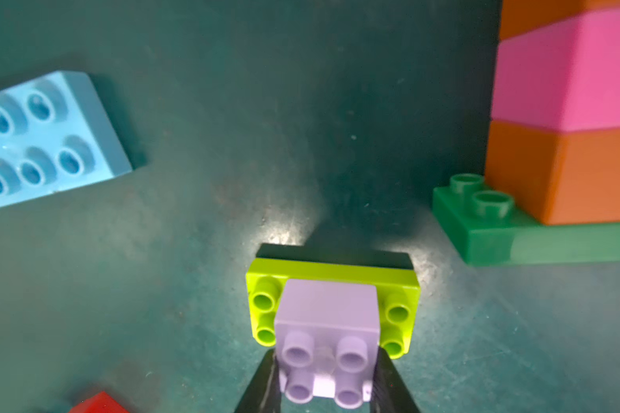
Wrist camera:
TCP lateral offset to the blue brick at [30, 143] ... Left by 4 in
gripper advance to level with the blue brick at [30, 143] ... 1 in
the lilac brick at [327, 328] in-plane gripper correction ... Right by 0 in; up by 1 in
